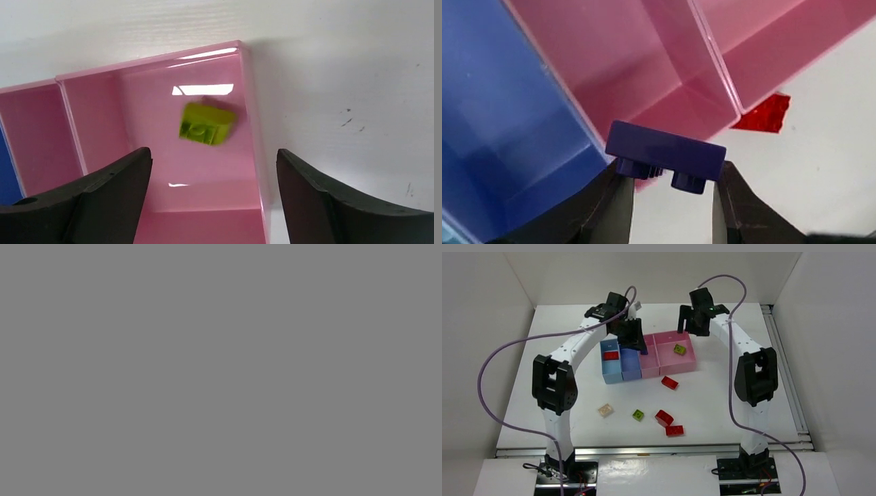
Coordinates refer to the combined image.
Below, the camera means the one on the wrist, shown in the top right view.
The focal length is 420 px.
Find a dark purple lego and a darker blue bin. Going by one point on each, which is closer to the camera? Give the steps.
Dark purple lego: pixel (665, 154), depth ≈ 11.3 cm
Darker blue bin: pixel (460, 96), depth ≈ 23.2 cm
Compare the depths: 11.3 < 23.2
Closer to the camera: dark purple lego
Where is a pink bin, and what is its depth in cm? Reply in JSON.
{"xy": [588, 1], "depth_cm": 24.5}
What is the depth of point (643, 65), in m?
0.28
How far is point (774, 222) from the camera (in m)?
0.09
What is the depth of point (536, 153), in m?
0.26
